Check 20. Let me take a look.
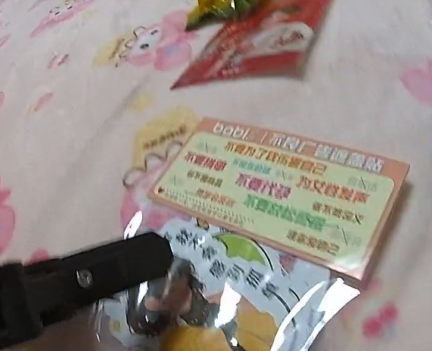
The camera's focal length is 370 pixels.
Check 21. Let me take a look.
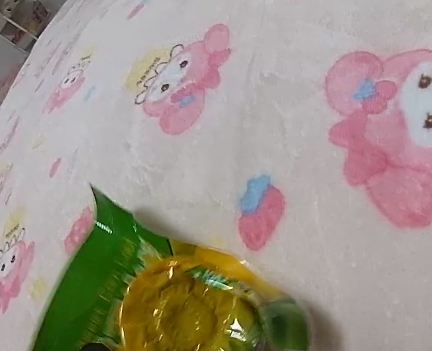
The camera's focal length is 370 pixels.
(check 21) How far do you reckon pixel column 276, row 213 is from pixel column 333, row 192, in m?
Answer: Estimated: 0.024 meters.
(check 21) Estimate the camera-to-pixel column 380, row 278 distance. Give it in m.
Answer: Somewhere near 0.102 meters.
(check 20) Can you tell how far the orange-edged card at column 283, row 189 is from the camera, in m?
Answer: 0.150 meters.
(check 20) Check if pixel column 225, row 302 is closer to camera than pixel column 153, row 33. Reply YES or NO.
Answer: YES
